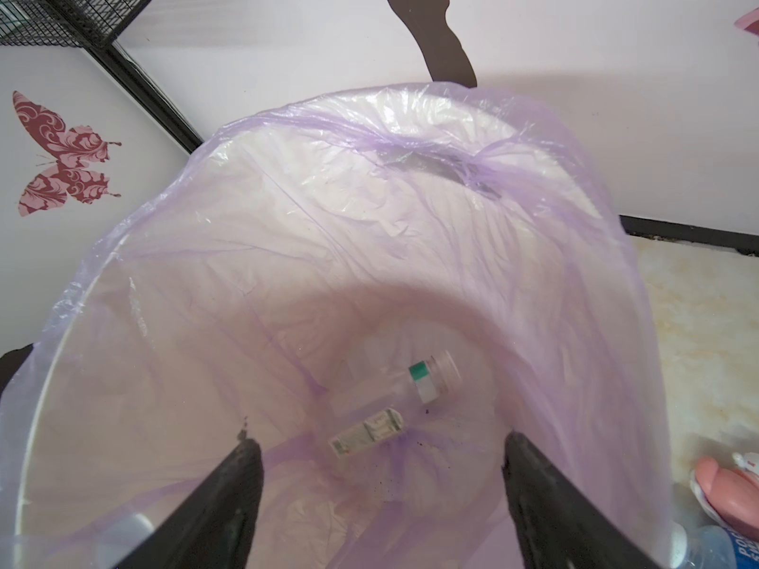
- How far ahead of your fingertips is the small pink toy, counting only the way the gripper faces in mm? Leave out the unit.
= 98
- Gripper-to-small pink toy alignment offset, please. (in mm)
= 293 to the right and 183 down
